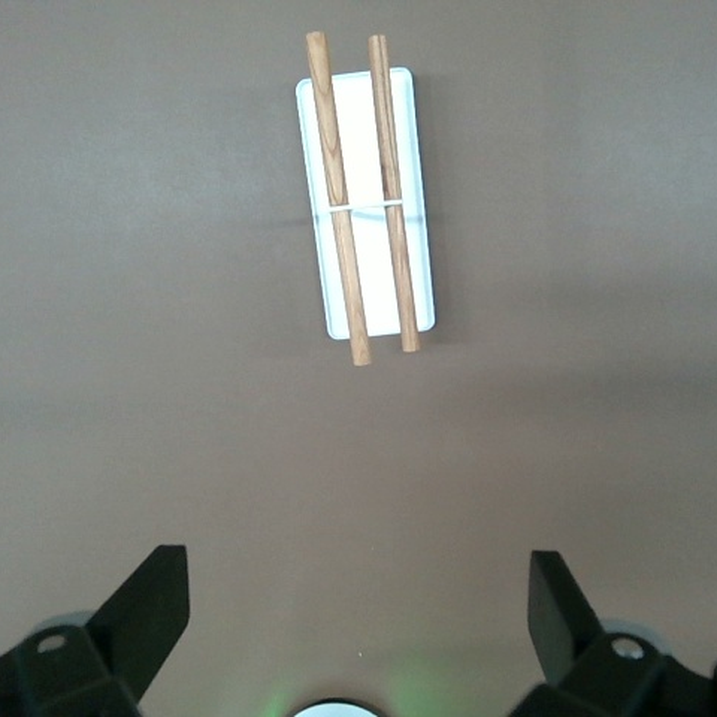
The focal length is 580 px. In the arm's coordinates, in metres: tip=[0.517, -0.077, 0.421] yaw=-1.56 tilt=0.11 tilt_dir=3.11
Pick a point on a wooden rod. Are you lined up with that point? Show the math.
Wooden rod: at (320, 66)
Where the gripper would land: (387, 344)
Gap right in the image ≈ -0.039 m
Gap up in the image ≈ 0.221 m
Image right, in the arm's axes = (cos(yaw), sin(yaw)) = (cos(-1.56), sin(-1.56)) = (0.011, -1.000)
Image up, in the arm's axes = (-sin(yaw), cos(yaw)) = (1.000, 0.011)
Move = gap right × image right + gap up × image up = -0.039 × (0.011, -1.000) + 0.221 × (1.000, 0.011) = (0.221, 0.041) m
New position = tip + move = (0.517, -0.077) + (0.221, 0.041) = (0.738, -0.036) m
Length of the move = √(0.221² + 0.041²) = 0.225 m
Lined up (within 0.02 m)? 0.225 ≥ 0.02, so no
